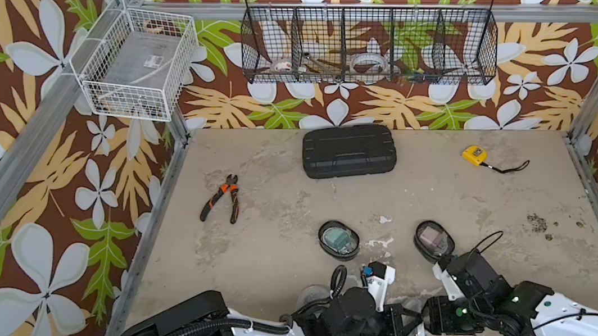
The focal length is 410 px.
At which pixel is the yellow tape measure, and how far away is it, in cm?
(476, 155), 115.9 cm
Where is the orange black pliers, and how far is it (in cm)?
(231, 185), 109.4 cm
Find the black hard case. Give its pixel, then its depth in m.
(351, 149), 1.120 m
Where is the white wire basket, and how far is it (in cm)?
(136, 62), 87.3 cm
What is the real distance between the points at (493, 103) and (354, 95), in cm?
40.6
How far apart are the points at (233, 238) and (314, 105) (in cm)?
44.4
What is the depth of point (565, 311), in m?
0.569
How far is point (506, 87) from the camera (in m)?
1.150
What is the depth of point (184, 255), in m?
0.983
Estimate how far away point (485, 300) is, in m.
0.663
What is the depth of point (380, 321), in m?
0.732
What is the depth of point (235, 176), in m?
1.121
